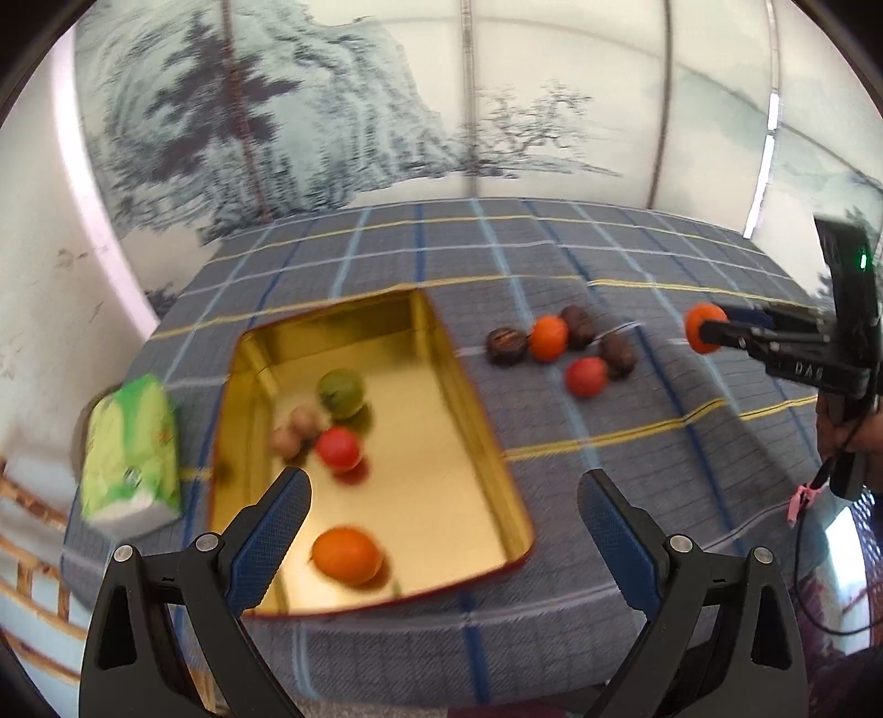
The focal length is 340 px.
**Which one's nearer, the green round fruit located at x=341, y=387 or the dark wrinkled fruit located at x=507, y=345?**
It's the green round fruit.

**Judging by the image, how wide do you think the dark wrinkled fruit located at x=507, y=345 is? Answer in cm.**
That'd be about 3.6 cm.

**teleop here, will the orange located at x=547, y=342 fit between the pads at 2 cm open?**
No.

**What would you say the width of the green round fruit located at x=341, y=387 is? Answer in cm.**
Approximately 3.5 cm.

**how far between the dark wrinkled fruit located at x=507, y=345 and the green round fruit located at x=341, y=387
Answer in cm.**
Around 14.0 cm.

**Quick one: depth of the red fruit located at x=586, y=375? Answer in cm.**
25.1 cm, roughly.

